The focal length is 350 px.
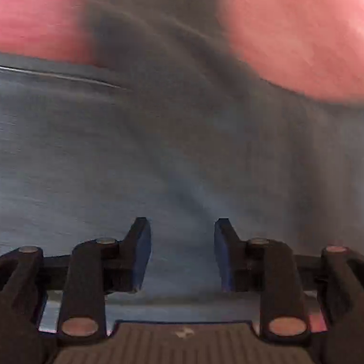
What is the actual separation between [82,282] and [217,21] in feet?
1.016

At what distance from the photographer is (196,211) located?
23.5 cm

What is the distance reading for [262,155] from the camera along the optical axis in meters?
0.277

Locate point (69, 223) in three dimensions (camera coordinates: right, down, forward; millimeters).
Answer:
(-64, 24, 195)

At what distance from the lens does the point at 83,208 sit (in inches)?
7.95

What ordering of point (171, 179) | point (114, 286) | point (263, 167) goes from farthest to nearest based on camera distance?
1. point (263, 167)
2. point (171, 179)
3. point (114, 286)

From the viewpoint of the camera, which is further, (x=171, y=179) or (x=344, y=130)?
(x=344, y=130)

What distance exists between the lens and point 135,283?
3.99 inches

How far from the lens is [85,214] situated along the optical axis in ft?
0.660

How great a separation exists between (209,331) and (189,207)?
0.170m

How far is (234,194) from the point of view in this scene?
0.829 feet

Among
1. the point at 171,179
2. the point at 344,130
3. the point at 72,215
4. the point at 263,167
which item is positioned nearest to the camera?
the point at 72,215

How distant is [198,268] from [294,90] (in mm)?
212

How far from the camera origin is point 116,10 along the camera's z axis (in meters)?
0.270

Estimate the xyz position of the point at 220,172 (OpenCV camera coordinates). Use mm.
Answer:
(28, -7, 254)

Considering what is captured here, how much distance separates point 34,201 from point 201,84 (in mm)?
158

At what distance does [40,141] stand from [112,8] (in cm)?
14.0

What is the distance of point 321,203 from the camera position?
0.290 metres

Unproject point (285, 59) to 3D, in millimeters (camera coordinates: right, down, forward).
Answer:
(111, -129, 354)

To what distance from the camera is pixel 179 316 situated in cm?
20.7

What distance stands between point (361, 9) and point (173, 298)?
579mm

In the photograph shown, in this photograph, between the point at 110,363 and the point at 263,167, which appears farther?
the point at 263,167

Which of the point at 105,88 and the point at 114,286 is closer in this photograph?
the point at 114,286
